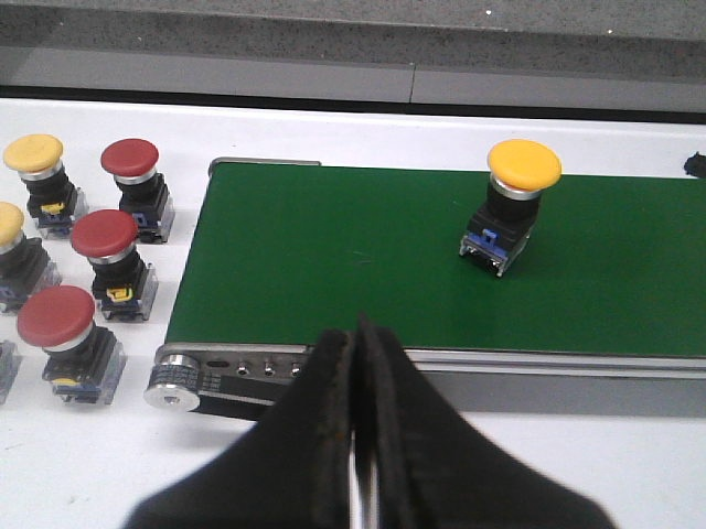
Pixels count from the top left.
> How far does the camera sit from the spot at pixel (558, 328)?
11.9in
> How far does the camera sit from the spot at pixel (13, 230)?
13.2in
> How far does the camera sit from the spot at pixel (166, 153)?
19.5in
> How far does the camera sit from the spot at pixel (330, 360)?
4.0in
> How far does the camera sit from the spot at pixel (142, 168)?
14.7in
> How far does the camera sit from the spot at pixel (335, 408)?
3.3in
